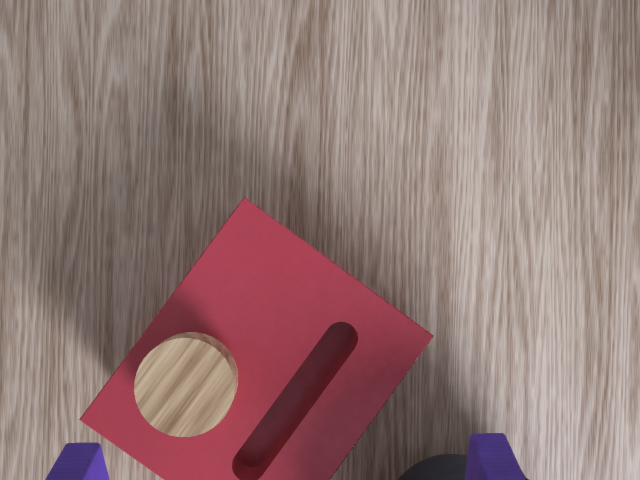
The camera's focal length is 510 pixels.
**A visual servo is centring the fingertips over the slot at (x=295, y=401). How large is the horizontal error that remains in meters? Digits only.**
0.006

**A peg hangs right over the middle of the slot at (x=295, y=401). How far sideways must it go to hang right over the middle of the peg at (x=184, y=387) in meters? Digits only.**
0.042

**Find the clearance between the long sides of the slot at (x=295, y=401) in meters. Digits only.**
0.013

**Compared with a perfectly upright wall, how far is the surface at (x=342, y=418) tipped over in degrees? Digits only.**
90

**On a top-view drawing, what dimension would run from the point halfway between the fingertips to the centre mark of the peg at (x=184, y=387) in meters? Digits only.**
0.040

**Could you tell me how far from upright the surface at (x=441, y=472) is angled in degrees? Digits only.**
9

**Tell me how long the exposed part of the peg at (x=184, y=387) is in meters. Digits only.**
0.012

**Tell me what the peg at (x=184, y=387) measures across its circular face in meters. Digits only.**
0.037

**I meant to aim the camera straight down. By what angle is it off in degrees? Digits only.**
2

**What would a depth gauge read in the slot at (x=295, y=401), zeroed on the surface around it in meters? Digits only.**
0.014

